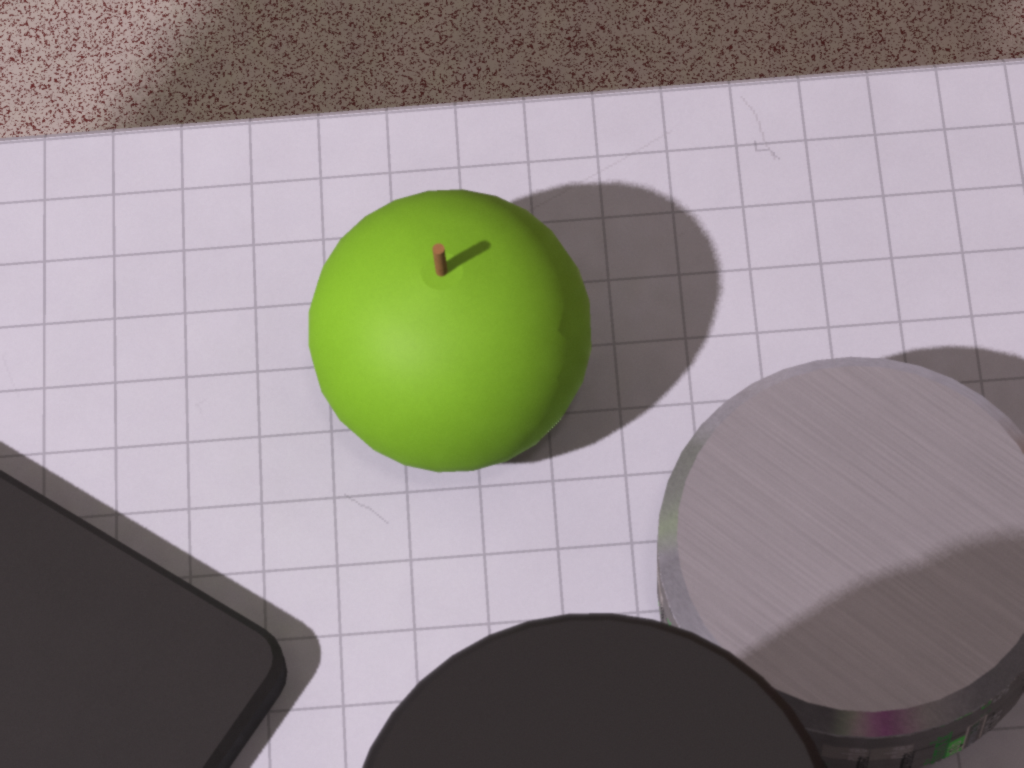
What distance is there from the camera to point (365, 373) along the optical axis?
2.024 feet

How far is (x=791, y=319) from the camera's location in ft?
2.196

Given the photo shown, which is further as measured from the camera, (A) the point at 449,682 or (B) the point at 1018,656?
(B) the point at 1018,656

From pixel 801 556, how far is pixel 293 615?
0.376ft

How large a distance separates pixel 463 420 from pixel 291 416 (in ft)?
0.204

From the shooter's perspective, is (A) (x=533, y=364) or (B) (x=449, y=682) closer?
(B) (x=449, y=682)

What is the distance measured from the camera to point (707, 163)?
0.687 meters

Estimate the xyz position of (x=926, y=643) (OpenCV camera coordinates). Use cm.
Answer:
(8.4, 5.3, 59.9)

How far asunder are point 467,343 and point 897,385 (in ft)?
0.301

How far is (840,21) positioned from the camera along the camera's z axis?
1801 millimetres

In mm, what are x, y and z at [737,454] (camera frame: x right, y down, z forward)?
(47, 15, 618)

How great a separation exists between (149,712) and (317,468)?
7.0cm

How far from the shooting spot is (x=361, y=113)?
0.697 meters

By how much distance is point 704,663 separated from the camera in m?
0.482

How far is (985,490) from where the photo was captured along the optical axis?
2.008 ft

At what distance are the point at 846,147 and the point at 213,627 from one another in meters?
0.187

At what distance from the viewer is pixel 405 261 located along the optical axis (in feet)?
2.024

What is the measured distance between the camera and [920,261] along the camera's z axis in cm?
67.4

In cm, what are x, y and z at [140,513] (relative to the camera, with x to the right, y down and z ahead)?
(-8.3, 2.9, 65.6)

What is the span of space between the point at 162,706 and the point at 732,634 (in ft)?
0.402

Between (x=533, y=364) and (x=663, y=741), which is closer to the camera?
(x=663, y=741)
